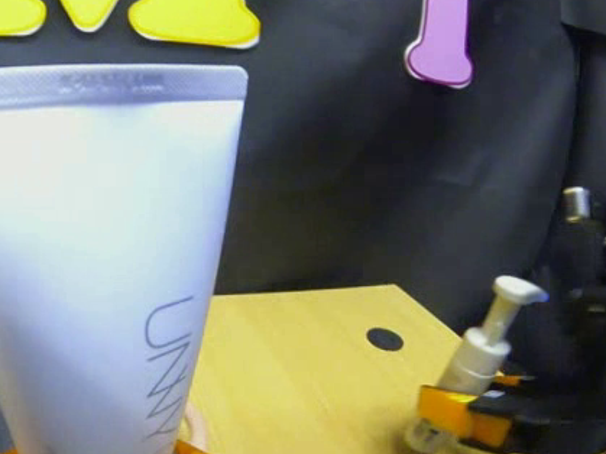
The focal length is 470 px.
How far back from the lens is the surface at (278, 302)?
About 62.4 centimeters.

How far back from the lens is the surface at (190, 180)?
About 5.9 centimeters.

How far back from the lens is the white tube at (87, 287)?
About 5.5 centimeters.

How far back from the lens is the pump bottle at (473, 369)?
About 33.1 centimeters.

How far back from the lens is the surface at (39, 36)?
About 36.8 centimeters.

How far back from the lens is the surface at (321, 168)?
About 59.9 centimeters.

